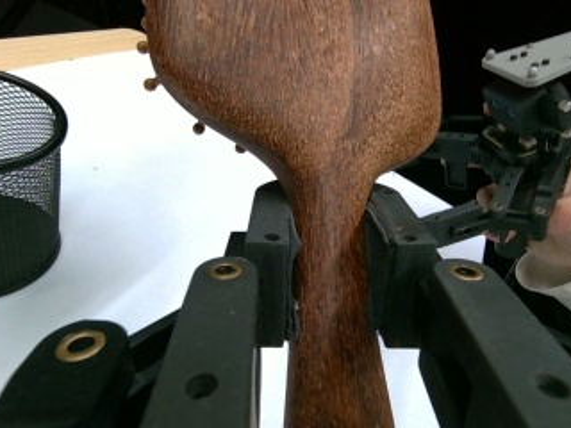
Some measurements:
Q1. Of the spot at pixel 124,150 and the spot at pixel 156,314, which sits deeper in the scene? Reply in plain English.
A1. I'd go with the spot at pixel 124,150.

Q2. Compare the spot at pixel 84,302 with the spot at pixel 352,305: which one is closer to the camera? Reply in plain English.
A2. It's the spot at pixel 352,305.

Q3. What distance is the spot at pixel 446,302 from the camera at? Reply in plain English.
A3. Looks like 0.063 m.

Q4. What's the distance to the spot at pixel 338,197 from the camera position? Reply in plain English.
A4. The spot at pixel 338,197 sits about 0.089 m away.

